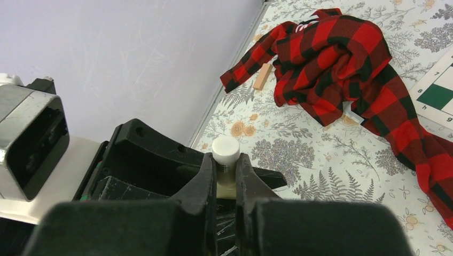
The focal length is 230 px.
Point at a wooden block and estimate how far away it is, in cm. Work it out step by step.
Pixel: (265, 71)
Endpoints: (257, 89), (268, 64)
Size in pixels = √((268 - 257)² + (89 - 64)²) = 27 px
Physical size ≈ 7.7 cm
Distance = focal length · physical size / size in pixels = 230 · 7.7 / 27 = 65.6 cm
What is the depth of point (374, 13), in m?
0.504
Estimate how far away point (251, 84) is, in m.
0.654
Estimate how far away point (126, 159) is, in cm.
15.2
